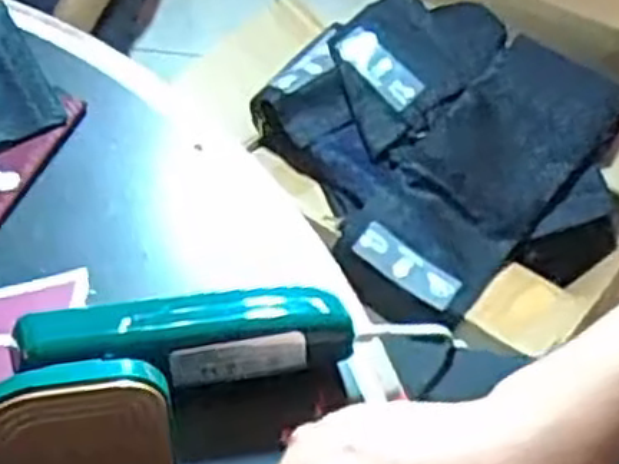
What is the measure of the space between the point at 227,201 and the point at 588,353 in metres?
0.243

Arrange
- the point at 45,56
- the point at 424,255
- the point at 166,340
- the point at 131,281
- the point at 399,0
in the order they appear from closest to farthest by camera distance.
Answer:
the point at 166,340, the point at 131,281, the point at 45,56, the point at 424,255, the point at 399,0

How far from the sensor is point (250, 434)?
491mm

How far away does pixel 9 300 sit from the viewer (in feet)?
1.671

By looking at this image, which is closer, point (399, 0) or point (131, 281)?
point (131, 281)

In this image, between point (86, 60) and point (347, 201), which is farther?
point (347, 201)

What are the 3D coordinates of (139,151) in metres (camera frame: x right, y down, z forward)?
(-0.104, -0.050, 0.576)

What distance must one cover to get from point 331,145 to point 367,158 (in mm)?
41

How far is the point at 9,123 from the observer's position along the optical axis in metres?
0.574

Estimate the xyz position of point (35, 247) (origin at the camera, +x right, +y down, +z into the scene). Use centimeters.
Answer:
(-15.4, 0.9, 52.1)

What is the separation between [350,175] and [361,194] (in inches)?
1.48

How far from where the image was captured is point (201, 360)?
462 mm

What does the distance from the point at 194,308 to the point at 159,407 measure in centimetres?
6.9

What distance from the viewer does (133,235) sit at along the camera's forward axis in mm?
541

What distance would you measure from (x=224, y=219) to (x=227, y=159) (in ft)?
0.154

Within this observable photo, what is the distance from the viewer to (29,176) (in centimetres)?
55.5

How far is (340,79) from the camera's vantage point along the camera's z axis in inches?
40.17

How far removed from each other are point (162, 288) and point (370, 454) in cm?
19.2

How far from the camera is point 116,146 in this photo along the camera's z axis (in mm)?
572

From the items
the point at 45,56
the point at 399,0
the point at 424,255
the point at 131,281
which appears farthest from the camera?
the point at 399,0

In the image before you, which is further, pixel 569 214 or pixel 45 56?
pixel 569 214

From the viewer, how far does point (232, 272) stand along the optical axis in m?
0.541

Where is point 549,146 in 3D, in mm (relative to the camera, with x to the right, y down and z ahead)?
(246, -89, 1002)
